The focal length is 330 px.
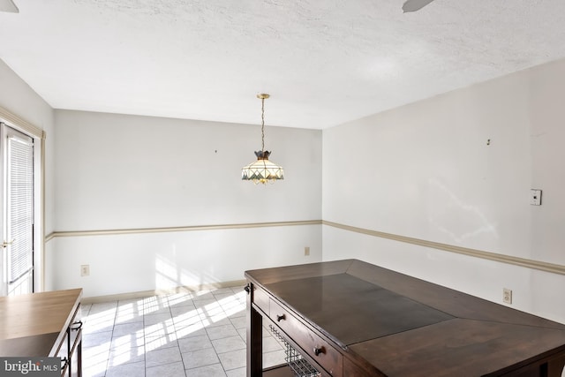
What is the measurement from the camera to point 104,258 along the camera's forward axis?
407cm

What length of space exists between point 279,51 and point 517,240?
90.0 inches

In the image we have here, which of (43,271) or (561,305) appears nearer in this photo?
(561,305)

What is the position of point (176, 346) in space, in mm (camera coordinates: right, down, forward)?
(-962, 1429, 2961)

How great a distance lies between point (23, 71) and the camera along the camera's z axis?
2.55 meters

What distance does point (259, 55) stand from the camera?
2230 millimetres

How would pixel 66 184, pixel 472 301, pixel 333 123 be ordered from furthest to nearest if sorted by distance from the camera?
pixel 333 123
pixel 66 184
pixel 472 301

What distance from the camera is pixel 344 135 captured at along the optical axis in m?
4.64

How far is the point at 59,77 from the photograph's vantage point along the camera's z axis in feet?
8.90

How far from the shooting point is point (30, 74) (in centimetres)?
264

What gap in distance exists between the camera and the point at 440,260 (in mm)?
3152

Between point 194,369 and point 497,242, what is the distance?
2.65 metres

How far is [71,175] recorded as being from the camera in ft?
12.8

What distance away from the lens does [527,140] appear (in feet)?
8.13

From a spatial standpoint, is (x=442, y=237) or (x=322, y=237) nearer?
(x=442, y=237)

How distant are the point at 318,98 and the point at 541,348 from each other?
8.77 ft

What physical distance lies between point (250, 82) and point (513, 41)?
1877 mm

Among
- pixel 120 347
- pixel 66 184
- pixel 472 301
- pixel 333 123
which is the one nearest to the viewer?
pixel 472 301

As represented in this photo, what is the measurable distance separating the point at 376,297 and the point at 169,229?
10.9 feet

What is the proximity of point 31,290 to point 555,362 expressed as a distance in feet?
12.7

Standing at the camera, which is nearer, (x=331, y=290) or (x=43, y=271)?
(x=331, y=290)

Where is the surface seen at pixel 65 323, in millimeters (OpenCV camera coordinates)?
(-961, 599, 1451)

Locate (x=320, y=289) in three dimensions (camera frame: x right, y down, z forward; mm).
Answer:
(211, 552, 1795)
